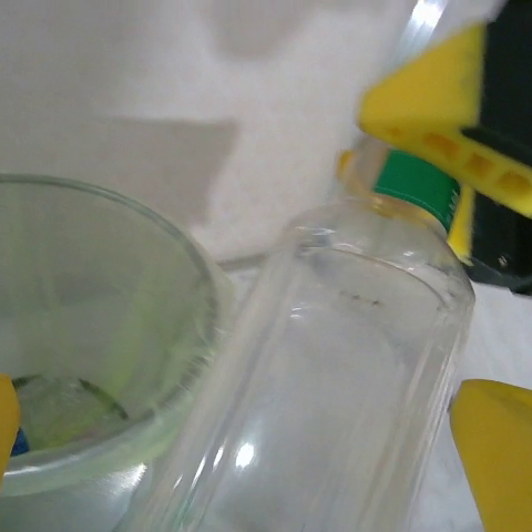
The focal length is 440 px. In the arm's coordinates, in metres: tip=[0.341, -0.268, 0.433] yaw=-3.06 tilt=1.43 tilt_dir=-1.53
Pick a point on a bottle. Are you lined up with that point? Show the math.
Bottle: at (306, 437)
Spot straight below the gripper: (223, 423)
Offset right in the picture: about 0.020 m
Offset up in the picture: about -0.001 m
Picture right, in the arm's axes = (cos(yaw), sin(yaw)) = (cos(-3.06), sin(-3.06)) = (-0.997, -0.082)
Picture up, in the arm's axes = (-sin(yaw), cos(yaw)) = (0.082, -0.997)
Move = offset right * picture right + offset up * picture up = 0.020 * (-0.997, -0.082) + (-0.001) * (0.082, -0.997) = (-0.020, -0.001) m
New position = tip + move = (0.341, -0.268) + (-0.020, -0.001) = (0.321, -0.269) m
Length of the move = sqrt((-0.020)^2 + (-0.001)^2) = 0.02002 m
Lined up (within 0.02 m)? 0.02002 >= 0.02, so no
